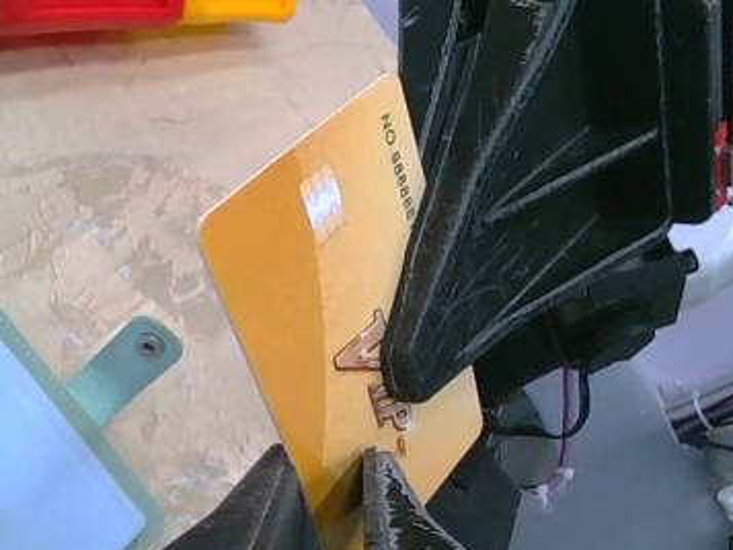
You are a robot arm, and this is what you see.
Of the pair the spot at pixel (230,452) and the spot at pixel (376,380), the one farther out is the spot at pixel (230,452).
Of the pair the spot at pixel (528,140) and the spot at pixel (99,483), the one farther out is the spot at pixel (99,483).
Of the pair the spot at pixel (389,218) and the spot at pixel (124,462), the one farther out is the spot at pixel (124,462).
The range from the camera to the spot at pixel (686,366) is 76.7 centimetres.
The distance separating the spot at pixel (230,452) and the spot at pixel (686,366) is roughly 56.7 centimetres.
